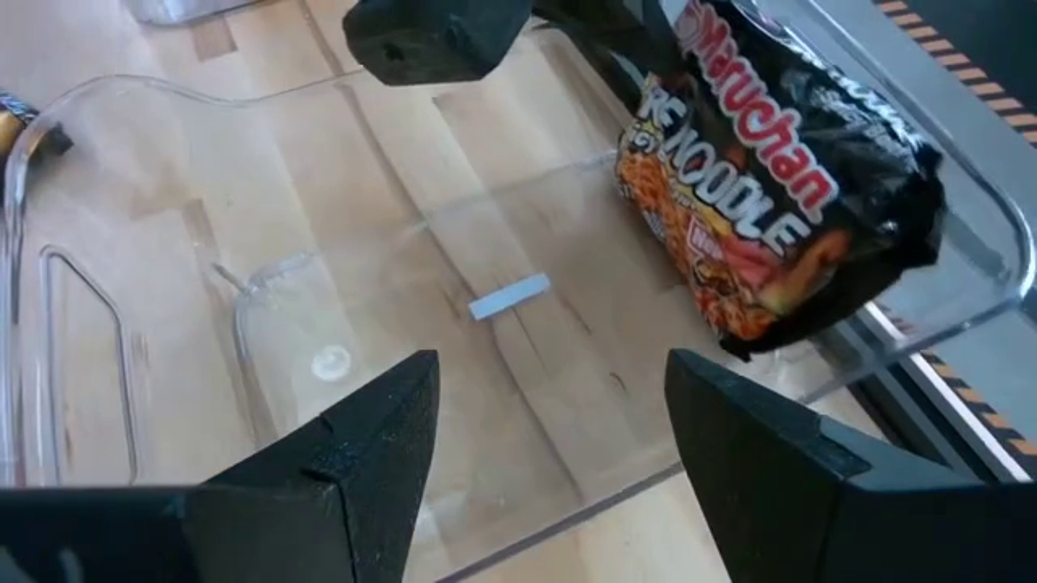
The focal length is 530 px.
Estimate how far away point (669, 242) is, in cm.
23.6
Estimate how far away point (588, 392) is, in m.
0.231
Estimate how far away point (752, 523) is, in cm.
7.6
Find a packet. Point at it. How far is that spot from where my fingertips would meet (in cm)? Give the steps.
Where the fingertips would meet: pixel (564, 382), depth ≈ 10.9 cm
Packet: pixel (775, 167), depth ≈ 17.1 cm
Forward = object depth - fingertip depth = 17.1 - 10.9 = 6.2 cm
Right of the fingertips ≈ 7.4 cm
Down from the fingertips ≈ -5.9 cm
Straight-line distance = √(forward² + right² + down²) = √(6.2² + 7.4² + (-5.9)²) = 11.3 cm
